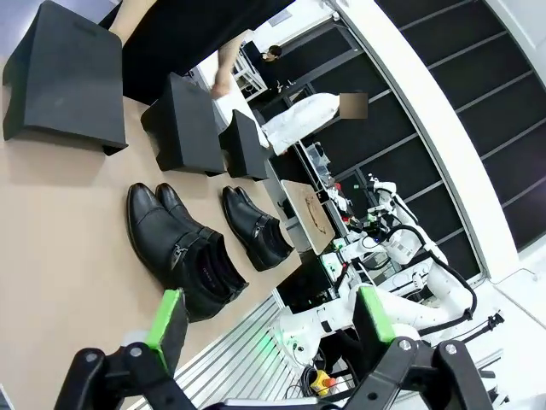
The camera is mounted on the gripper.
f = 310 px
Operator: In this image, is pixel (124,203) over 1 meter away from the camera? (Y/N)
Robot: N
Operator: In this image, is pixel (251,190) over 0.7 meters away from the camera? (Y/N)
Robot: Y
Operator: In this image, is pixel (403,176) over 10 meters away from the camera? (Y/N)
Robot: N
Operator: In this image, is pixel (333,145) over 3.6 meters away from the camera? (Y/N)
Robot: Y
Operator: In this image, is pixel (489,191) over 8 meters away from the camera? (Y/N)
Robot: N
